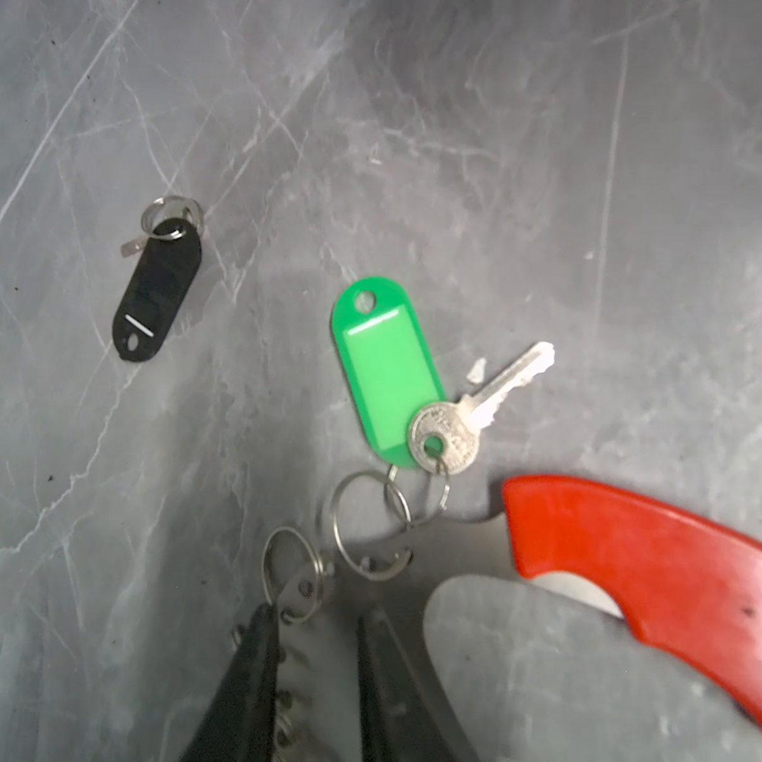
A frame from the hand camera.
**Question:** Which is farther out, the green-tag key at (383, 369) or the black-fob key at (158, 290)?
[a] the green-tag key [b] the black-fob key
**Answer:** b

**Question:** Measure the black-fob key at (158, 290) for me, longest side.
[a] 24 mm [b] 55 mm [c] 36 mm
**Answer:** b

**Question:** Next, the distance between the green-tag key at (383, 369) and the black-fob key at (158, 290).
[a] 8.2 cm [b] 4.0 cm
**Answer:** a

